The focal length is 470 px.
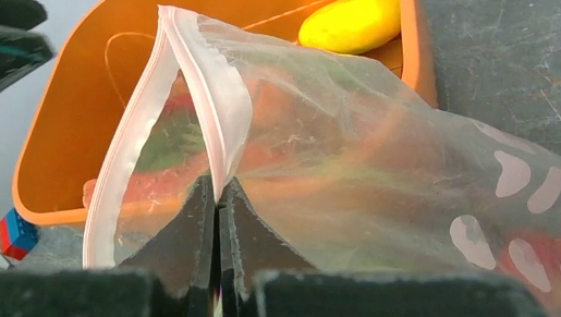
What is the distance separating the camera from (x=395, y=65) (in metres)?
0.454

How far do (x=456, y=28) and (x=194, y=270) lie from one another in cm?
45.7

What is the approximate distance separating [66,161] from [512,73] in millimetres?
430

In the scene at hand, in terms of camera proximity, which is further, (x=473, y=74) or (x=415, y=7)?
(x=473, y=74)

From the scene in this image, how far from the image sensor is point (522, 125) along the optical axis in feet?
1.318

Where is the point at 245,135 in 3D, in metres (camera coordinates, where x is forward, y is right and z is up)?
(0.132, -0.010, 0.007)

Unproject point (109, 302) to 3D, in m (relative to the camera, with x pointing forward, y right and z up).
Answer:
(0.032, -0.012, -0.010)

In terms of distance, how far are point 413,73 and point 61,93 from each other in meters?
0.375

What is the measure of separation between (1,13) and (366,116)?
9.44 inches

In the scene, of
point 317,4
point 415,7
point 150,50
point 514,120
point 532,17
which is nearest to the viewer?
point 415,7

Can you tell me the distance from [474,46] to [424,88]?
0.676ft

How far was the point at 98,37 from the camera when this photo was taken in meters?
0.525

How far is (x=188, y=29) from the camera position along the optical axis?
0.496ft

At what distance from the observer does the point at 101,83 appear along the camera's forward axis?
0.532 m

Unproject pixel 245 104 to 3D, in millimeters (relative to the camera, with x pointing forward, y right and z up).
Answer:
(135, -10, 16)

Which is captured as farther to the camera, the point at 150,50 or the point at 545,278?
the point at 150,50

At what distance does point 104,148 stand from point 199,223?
460 mm

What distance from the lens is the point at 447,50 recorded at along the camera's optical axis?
0.467 metres

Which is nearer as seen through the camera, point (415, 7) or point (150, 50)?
point (415, 7)

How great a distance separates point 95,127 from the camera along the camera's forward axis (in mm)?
516

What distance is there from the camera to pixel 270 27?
1.741ft

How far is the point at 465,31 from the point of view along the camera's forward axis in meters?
0.466

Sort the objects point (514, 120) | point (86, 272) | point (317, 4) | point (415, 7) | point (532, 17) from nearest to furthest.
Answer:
point (86, 272) → point (415, 7) → point (514, 120) → point (532, 17) → point (317, 4)
